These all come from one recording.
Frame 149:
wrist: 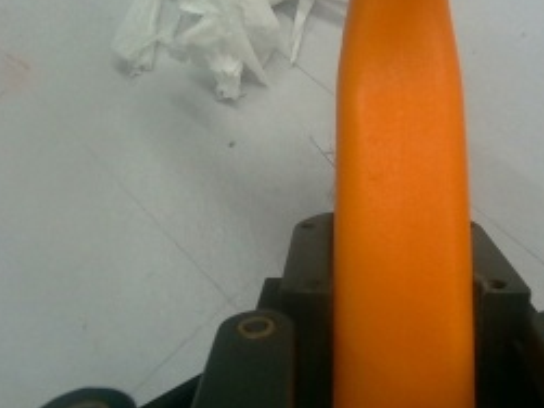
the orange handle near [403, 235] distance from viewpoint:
7.2 cm
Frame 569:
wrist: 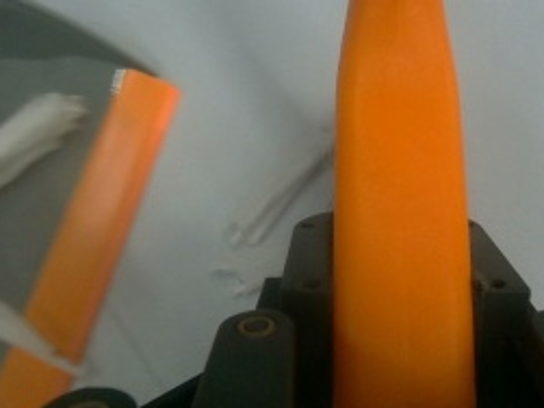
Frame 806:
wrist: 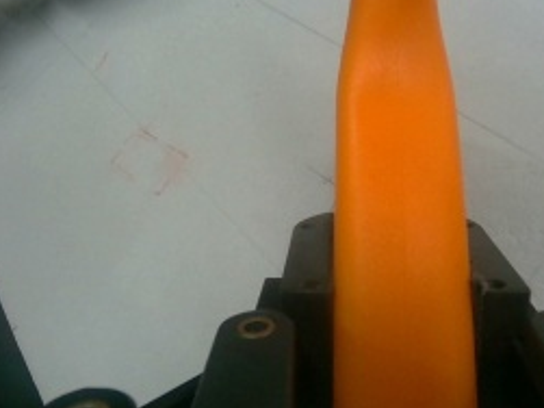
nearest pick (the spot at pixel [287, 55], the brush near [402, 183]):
The brush near [402, 183]
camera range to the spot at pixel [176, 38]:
27.9 cm
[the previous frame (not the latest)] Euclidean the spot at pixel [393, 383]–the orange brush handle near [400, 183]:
3.2 cm
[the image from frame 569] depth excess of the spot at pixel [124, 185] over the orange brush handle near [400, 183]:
7.5 cm
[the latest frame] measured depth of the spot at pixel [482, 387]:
7.3 cm
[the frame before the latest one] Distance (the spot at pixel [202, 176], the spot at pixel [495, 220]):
9.4 cm
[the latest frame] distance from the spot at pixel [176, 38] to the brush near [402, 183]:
23.2 cm
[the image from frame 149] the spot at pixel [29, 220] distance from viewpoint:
20.7 cm
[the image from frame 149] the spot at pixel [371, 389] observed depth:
6.8 cm
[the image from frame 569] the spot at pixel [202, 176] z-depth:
15.3 cm
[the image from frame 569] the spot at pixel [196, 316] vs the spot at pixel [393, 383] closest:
The spot at pixel [393, 383]
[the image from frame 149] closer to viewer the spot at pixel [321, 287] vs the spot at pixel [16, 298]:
The spot at pixel [321, 287]
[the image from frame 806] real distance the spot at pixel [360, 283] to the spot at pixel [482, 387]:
2.7 cm
